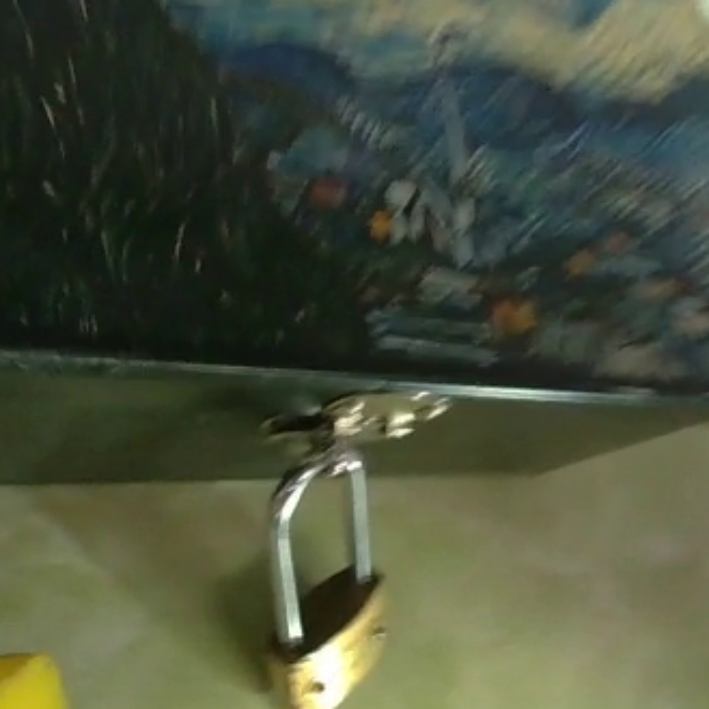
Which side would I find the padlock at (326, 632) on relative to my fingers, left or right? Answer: left
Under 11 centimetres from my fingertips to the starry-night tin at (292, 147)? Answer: yes
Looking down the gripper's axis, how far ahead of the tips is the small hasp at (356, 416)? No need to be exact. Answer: 5 centimetres
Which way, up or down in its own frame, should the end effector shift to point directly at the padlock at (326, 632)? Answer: down
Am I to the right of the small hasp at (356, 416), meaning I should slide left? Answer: yes
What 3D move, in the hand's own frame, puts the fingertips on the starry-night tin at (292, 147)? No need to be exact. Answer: 3 centimetres left, 4 centimetres up, 7 centimetres forward
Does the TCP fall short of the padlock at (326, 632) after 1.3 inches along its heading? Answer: yes
